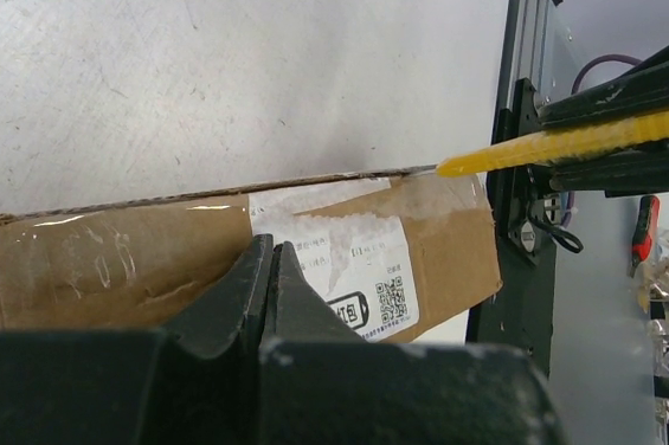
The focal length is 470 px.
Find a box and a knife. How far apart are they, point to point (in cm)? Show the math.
Box: pixel (113, 263), depth ≈ 12.2 cm
Knife: pixel (551, 148), depth ≈ 15.2 cm
Difference in the image plane ≈ 13.7 cm
Depth difference = 15.2 - 12.2 = 3.0 cm
Straight-line distance = √(difference in the image plane² + depth difference²) = √(13.7² + 3.0²) = 14.0 cm
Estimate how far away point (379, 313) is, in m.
0.178
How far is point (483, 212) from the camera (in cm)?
23.4
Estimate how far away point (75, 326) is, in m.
0.115
